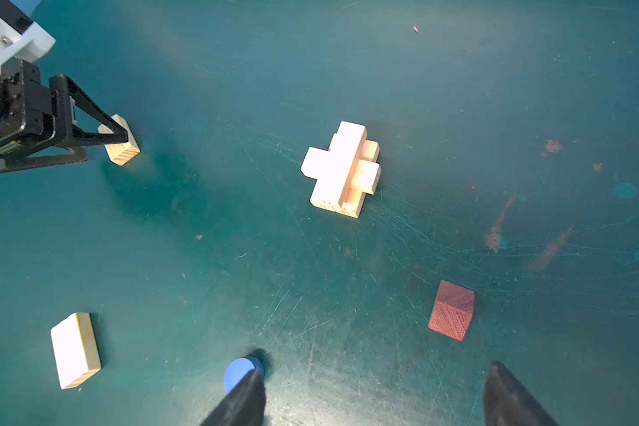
Taking x as the pixel column, increasing rightward, which object would argmax over x return: the dark reddish-brown cube seen at (451, 310) or the wood block tower?
the dark reddish-brown cube
If objects in the photo were listed from top to bottom, which of the dark reddish-brown cube seen at (451, 310) or the tan bar would come later?
the dark reddish-brown cube
Looking at this photo directly, which side of the picture is the tan bar on, right or left?
left
A gripper heading camera-right to come level with the dark reddish-brown cube seen at (451, 310) halts here. Which error is this, stopped short or overshot?
stopped short
Suppose the camera faces due south. Is the wood block tower on the west or east side of the tan bar?
west
